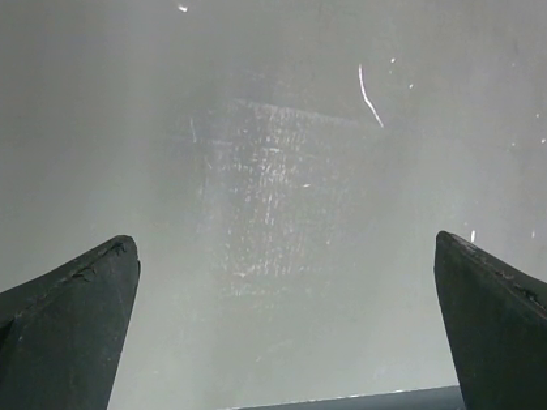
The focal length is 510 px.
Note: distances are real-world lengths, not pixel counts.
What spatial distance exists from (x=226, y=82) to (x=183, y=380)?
171 millimetres

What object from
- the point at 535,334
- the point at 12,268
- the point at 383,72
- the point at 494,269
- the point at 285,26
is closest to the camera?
the point at 535,334

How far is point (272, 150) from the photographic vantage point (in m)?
0.288

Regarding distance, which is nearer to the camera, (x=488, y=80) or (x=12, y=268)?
(x=12, y=268)

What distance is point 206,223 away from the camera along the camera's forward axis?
0.283 metres

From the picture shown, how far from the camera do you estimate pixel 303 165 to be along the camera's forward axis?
298mm

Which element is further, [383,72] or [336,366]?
[336,366]

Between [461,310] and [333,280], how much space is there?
0.200m

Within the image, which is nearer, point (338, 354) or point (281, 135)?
point (281, 135)

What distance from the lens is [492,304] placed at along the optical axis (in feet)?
0.348

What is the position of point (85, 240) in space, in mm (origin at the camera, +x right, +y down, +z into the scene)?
(-95, 18, 260)

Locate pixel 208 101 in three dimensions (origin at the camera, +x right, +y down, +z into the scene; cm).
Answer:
(-3.4, -5.5, 26.7)

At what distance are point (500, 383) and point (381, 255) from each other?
0.233m

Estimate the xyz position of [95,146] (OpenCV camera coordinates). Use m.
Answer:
(-0.087, -0.029, 0.251)

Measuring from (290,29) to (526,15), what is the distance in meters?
0.178

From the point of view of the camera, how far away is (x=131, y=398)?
0.950 feet

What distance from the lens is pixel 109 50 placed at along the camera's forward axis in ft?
0.796

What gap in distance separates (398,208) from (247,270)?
0.355ft

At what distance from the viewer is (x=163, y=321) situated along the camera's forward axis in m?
0.287

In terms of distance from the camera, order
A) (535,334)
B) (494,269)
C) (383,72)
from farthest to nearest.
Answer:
(383,72) > (494,269) > (535,334)

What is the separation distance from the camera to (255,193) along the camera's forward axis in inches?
11.42

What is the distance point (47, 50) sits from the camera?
23.3 cm

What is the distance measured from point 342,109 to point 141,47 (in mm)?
119
